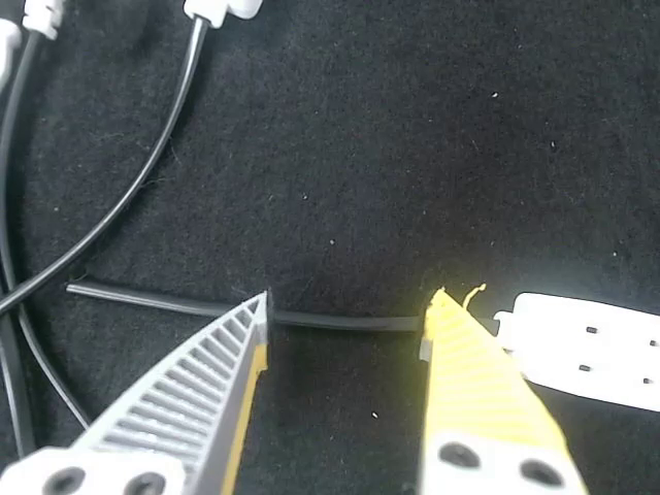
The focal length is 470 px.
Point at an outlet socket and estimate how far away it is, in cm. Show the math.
Position in the image: (589, 351)
Edge pixels: (571, 393), (589, 301)
Apparent size = √((589 - 571)² + (393 - 301)²) = 94 px
Actual size ≈ 2.9 cm
Distance = focal length × actual size / apparent size = 470 × 2.9 / 94 = 14.5 cm
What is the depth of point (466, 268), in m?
0.161
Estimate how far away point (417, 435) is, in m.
0.153
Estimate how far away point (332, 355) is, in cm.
15.1
